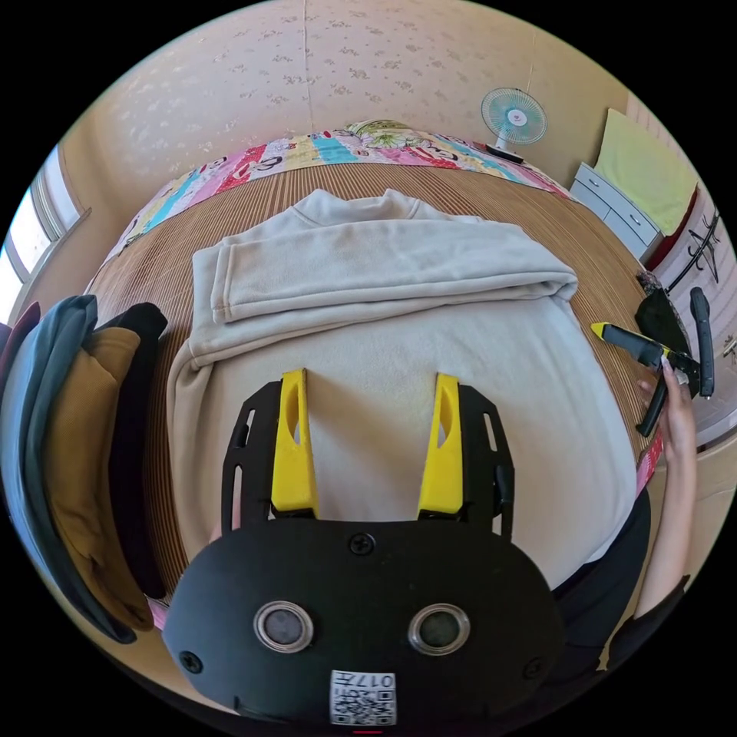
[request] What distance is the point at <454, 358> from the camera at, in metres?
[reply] about 0.217 metres
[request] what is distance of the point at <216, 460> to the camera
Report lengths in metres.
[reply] about 0.169 metres
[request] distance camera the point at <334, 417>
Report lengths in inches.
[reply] about 7.5 inches
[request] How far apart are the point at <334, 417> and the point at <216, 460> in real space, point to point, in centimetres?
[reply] about 12.7 centimetres
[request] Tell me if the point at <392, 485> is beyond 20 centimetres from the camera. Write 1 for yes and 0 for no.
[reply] 0
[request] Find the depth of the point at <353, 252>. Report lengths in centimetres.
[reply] about 24.6 centimetres
